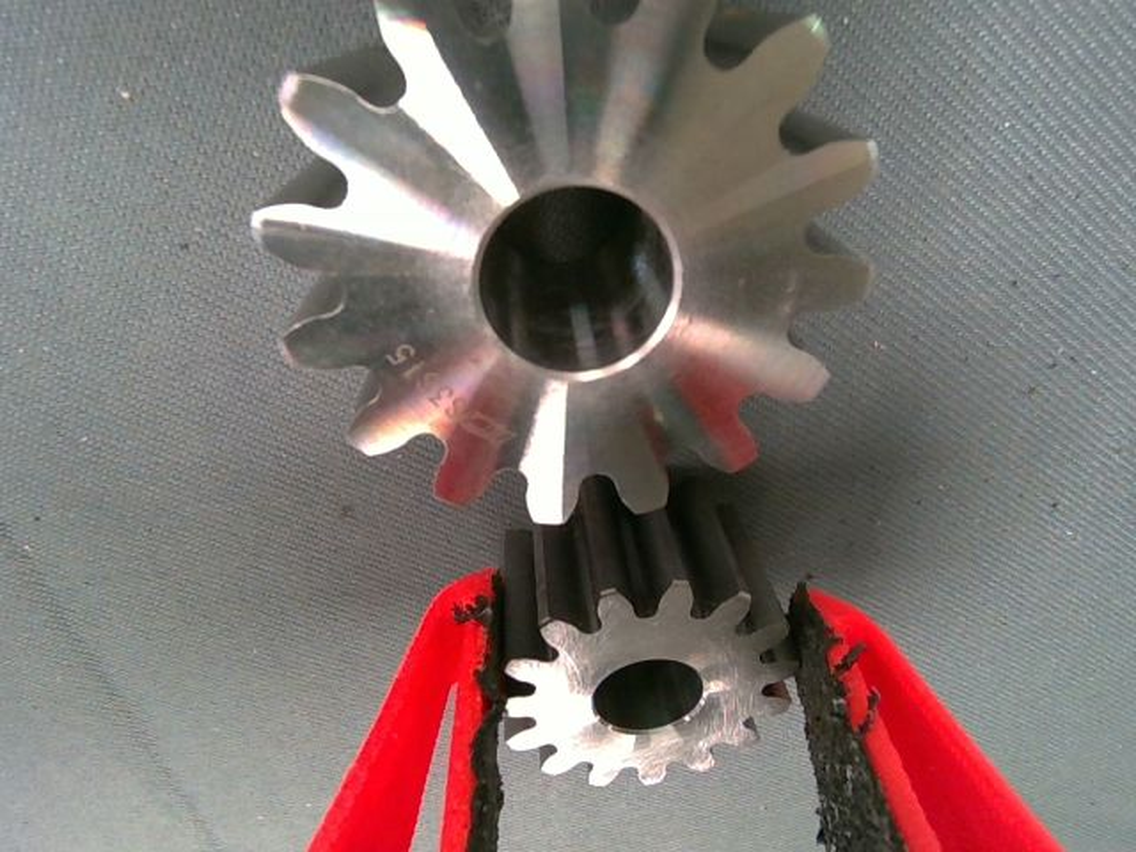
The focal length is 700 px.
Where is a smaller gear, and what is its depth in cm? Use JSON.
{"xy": [648, 682], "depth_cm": 9.7}
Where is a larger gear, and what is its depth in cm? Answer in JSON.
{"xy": [568, 267], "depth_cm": 8.4}
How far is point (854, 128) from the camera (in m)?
0.082
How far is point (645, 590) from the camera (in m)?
0.085
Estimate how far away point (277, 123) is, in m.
0.076
